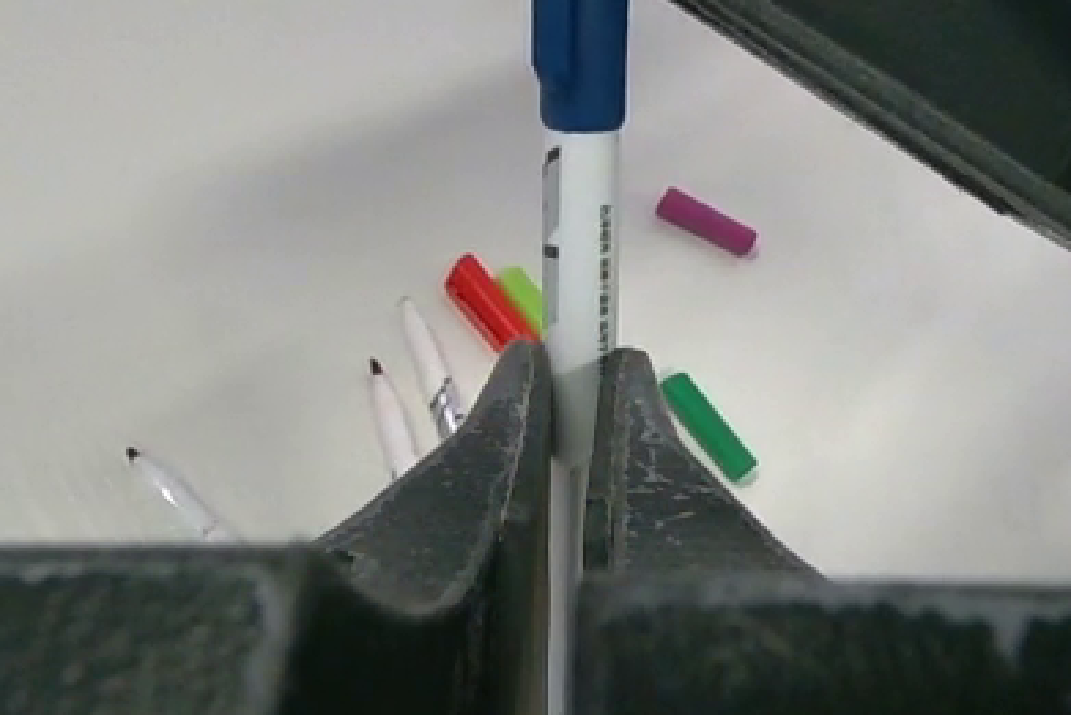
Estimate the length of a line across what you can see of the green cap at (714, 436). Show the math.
Physical size ≈ 4.4 cm
Opposite edges: (666, 377), (749, 479)
Size in the image = √((749 − 666)² + (479 − 377)²) = 132 px
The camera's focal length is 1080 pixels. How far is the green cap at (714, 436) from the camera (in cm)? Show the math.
Distance = focal length × physical size ÷ size in the image = 1080 × 4.4 ÷ 132 = 36.0 cm
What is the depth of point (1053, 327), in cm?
49.0
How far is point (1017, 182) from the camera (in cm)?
13.0
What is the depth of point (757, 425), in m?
0.384
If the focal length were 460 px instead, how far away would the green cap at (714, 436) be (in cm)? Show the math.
Distance = focal length × physical size ÷ size in the image = 460 × 4.4 ÷ 132 = 15.3 cm
